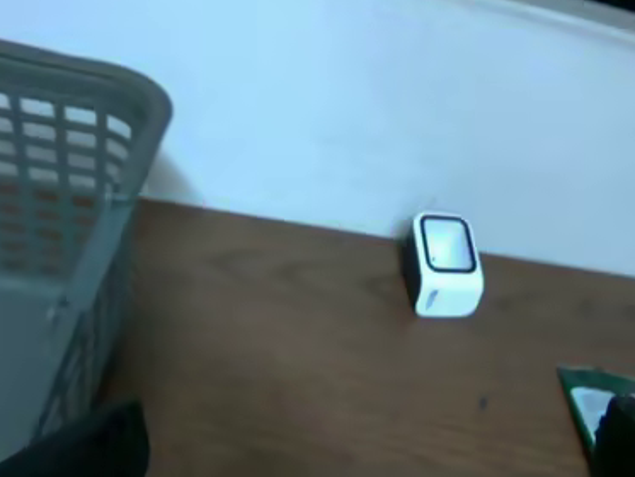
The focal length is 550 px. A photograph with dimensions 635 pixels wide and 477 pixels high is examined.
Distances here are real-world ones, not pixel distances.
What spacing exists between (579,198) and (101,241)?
655mm

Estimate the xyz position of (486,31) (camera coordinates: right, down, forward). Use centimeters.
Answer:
(19.2, -23.6, 60.8)

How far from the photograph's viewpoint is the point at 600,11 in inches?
23.79

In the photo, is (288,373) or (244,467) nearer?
(244,467)

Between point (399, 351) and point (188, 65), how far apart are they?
420 mm

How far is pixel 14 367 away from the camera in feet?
1.843

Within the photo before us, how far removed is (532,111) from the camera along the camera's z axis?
0.676 metres

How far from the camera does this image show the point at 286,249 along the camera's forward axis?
0.765 meters

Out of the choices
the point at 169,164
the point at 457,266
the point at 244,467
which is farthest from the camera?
the point at 169,164

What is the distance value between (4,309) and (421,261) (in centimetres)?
46.7

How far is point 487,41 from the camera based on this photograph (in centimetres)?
61.6

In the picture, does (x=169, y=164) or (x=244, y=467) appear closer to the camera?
(x=244, y=467)

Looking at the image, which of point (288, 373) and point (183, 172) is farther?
point (183, 172)

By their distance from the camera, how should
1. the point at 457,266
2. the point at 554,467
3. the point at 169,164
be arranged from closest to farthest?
the point at 554,467
the point at 457,266
the point at 169,164

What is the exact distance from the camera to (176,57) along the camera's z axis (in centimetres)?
64.7

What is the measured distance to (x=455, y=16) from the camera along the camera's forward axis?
598 millimetres

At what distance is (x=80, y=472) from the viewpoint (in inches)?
3.17

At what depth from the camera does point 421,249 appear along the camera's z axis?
2.309 ft

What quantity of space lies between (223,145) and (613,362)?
1.960ft

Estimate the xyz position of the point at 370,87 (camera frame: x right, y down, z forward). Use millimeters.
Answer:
(65, -183, 663)

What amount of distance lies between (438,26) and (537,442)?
483 mm

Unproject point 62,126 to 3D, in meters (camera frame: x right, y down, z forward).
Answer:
(-0.220, -0.097, 0.498)

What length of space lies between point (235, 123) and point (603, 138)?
48.2 centimetres
